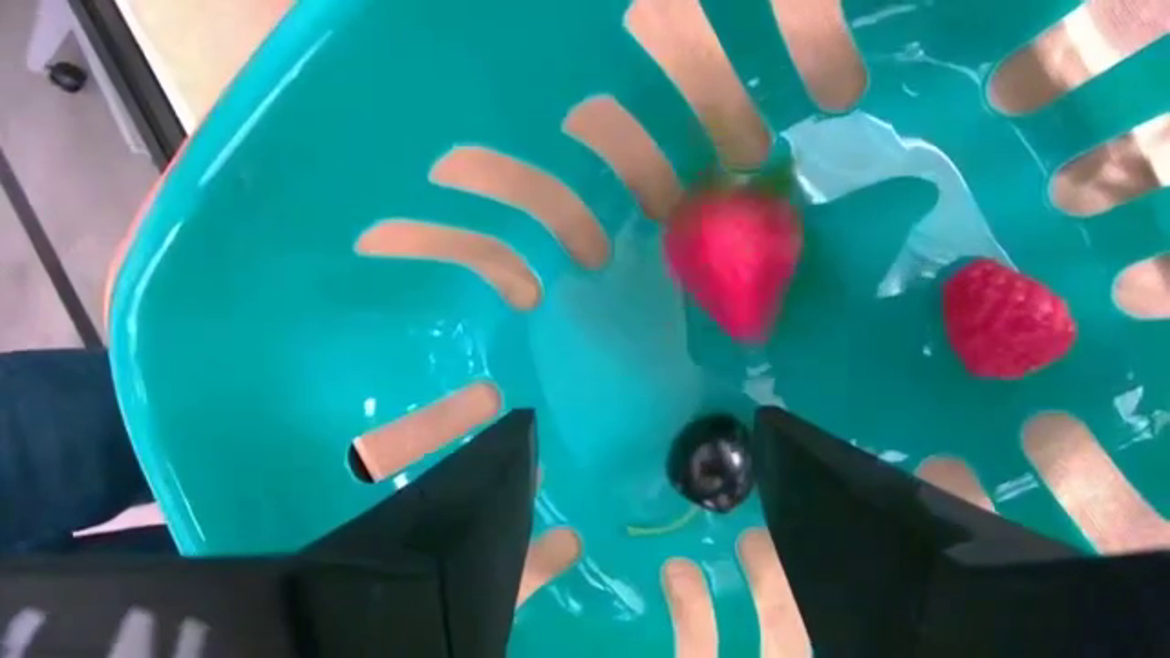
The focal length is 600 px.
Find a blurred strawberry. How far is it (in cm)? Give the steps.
Location: (733, 256)
Endpoints: (664, 242), (791, 278)
Apparent size = sqrt((791 - 664)^2 + (278 - 242)^2) = 132 px
True size: about 3.5 cm
Distance = focal length * true size / apparent size = 600 * 3.5 / 132 = 15.9 cm
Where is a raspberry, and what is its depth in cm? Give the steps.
Location: (1006, 315)
Endpoints: (976, 260), (1031, 371)
Apparent size = sqrt((1031 - 976)^2 + (371 - 260)^2) = 124 px
True size: about 2.8 cm
Distance = focal length * true size / apparent size = 600 * 2.8 / 124 = 13.5 cm
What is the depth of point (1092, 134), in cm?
13.0
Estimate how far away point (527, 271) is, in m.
0.183
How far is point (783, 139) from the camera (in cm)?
15.6
